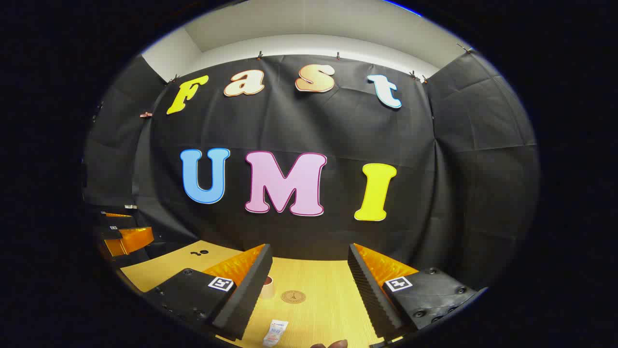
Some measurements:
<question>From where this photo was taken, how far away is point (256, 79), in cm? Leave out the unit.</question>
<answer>65.5</answer>
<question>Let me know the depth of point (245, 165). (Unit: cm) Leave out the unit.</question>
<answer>65.4</answer>
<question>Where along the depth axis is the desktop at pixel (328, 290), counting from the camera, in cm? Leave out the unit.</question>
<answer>44.5</answer>
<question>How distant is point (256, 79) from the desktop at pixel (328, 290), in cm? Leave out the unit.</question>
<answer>117.7</answer>
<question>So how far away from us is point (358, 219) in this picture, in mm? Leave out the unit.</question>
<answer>666</answer>
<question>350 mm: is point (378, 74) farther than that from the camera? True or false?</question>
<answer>True</answer>
